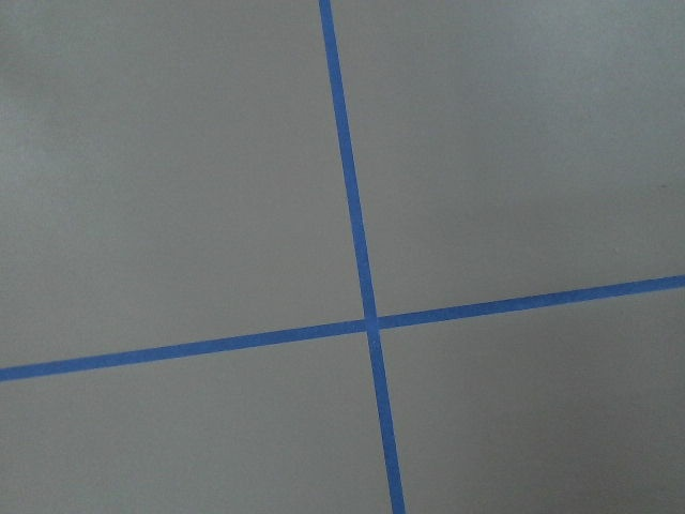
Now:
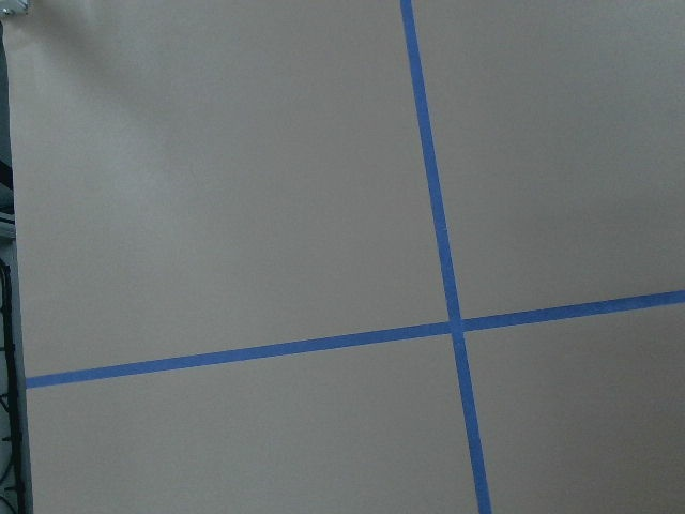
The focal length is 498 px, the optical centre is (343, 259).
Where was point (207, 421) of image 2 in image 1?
[94, 433]
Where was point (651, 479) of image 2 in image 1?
[556, 473]
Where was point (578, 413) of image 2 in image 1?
[489, 411]
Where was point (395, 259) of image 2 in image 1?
[309, 254]
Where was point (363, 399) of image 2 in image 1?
[272, 403]
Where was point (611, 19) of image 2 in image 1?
[524, 24]
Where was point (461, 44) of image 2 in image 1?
[380, 36]
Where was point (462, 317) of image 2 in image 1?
[378, 315]
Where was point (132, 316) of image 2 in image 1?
[6, 315]
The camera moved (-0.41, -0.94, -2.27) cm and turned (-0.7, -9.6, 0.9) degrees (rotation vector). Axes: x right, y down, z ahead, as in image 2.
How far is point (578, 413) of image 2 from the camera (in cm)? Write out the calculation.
Same point in image 1: (489, 411)
Lens distortion: small
Corrected for the turn = (489, 411) rotated by (0.7, 9.6, -0.9) degrees = (587, 411)
Shift in x = 587 - 578 = 9 px, too small to triangulate
Depth ≈ 39.1 cm
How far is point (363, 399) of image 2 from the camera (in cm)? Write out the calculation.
Same point in image 1: (272, 403)
Lens distortion: small
Corrected for the turn = (272, 403) rotated by (0.7, 9.6, -0.9) degrees = (358, 396)
Shift in x = 358 - 363 = -5 px, too small to triangulate
Depth ≈ 41.7 cm
